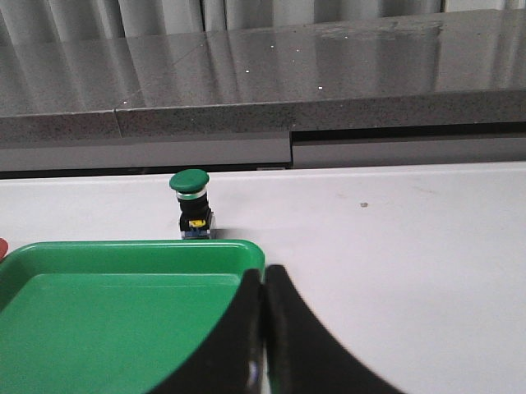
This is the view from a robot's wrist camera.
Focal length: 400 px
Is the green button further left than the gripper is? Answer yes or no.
yes
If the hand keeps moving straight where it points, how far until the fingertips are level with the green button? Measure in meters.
0.267 m
